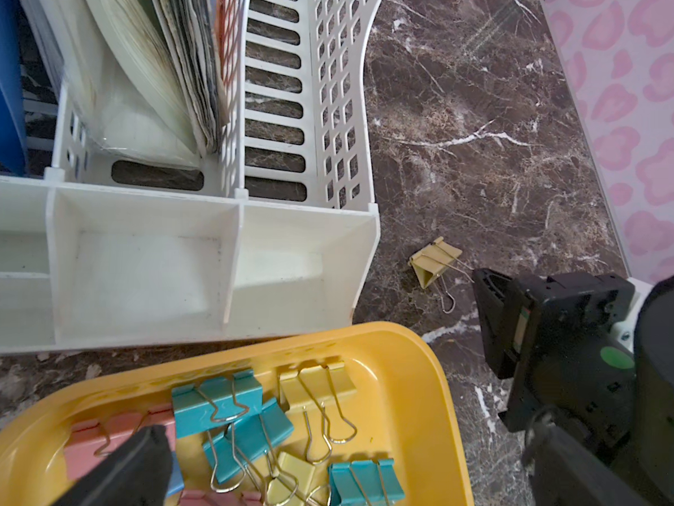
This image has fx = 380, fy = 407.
Centring the shallow yellow-orange plastic storage box at (441, 397) horizontally in the photo means moving it to the left.
Toward the shallow yellow-orange plastic storage box at (441, 397), the cream slotted plastic file organiser at (148, 268) must move in the image in this vertical direction: down.
To place the shallow yellow-orange plastic storage box at (441, 397) at the cream slotted plastic file organiser at (148, 268), the robot would have to move it horizontally to the left in the image.
